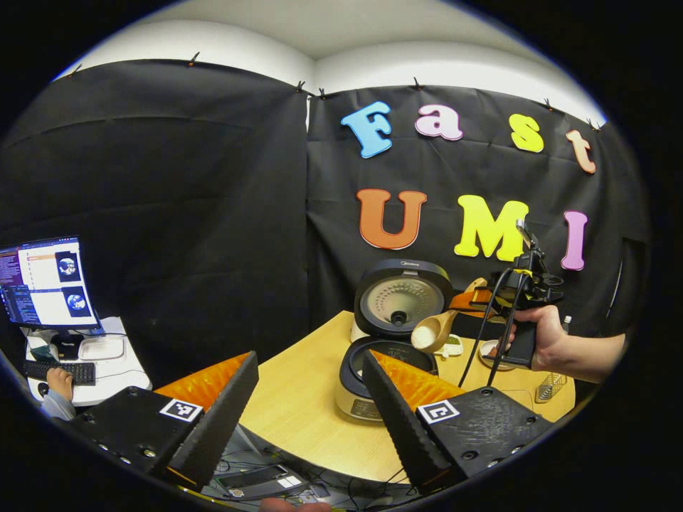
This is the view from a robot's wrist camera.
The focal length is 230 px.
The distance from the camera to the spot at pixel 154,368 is 57.3 cm.
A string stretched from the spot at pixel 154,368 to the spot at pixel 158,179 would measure 83.9 cm.
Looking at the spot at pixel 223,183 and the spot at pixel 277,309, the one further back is the spot at pixel 277,309.
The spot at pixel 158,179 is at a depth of 54.1 cm.
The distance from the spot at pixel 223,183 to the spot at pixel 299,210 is 39.9 cm.
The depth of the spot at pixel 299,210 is 104.5 cm.
